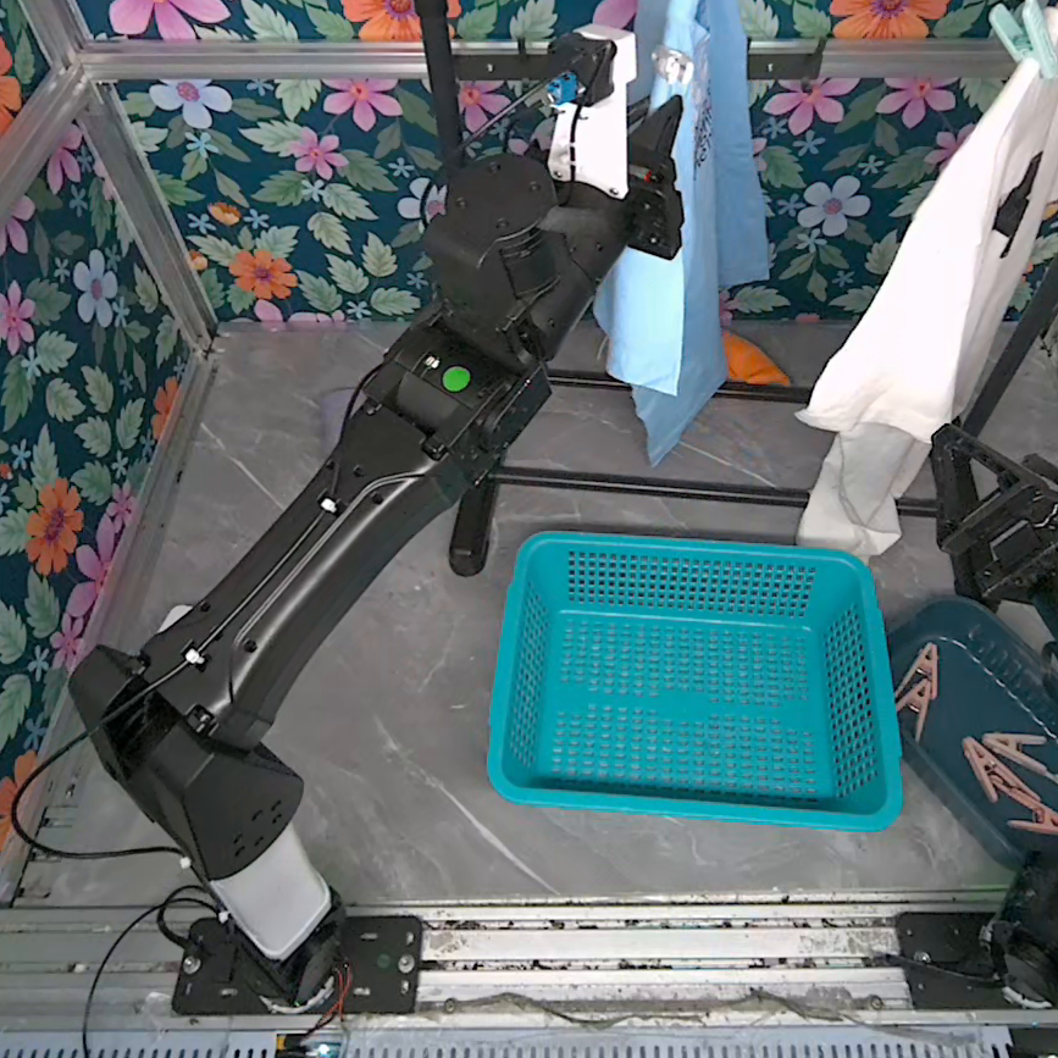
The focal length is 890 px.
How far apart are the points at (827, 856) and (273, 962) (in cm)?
47.7
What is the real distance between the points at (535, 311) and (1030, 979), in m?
0.614
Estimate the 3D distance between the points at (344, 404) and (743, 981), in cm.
75.2
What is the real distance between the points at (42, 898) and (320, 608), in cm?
59.6
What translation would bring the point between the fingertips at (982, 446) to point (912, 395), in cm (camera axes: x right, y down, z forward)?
0.7, -3.5, 14.4
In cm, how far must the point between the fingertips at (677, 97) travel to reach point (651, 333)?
16.6
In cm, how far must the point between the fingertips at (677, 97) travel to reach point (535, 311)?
19.6
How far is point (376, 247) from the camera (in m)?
1.162
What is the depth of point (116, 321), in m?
1.076
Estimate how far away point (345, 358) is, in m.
1.200
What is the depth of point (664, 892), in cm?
80.2
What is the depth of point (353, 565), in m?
0.462
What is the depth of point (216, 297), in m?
1.226
